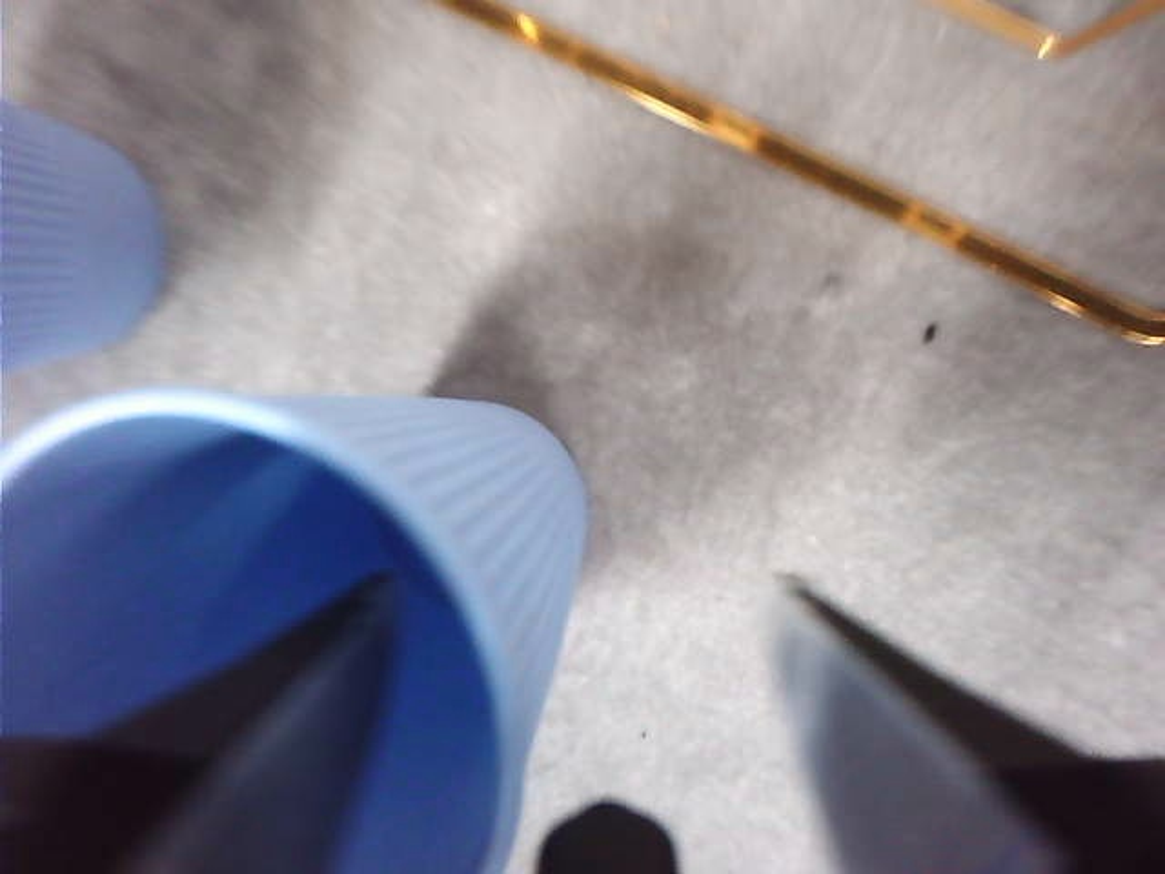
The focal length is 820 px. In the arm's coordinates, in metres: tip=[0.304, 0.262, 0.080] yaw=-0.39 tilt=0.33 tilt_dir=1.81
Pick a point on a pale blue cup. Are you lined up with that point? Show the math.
Pale blue cup: at (82, 259)
Spot straight below the gripper: (596, 592)
Offset right in the image ≈ -0.122 m
Offset up in the image ≈ 0.057 m
Image right, in the arm's axes = (cos(yaw), sin(yaw)) = (cos(-0.39), sin(-0.39)) = (0.925, -0.380)
Image up, in the arm's axes = (-sin(yaw), cos(yaw)) = (0.380, 0.925)
Move = offset right × image right + offset up × image up = -0.122 × (0.925, -0.380) + 0.057 × (0.380, 0.925) = (-0.091, 0.099) m
Goal = tip + move = (0.304, 0.262) + (-0.091, 0.099) = (0.213, 0.361) m
Length of the move = √((-0.091)² + 0.099²) = 0.134 m
Lined up (within 0.02 m)? 0.134 ≥ 0.02, so no
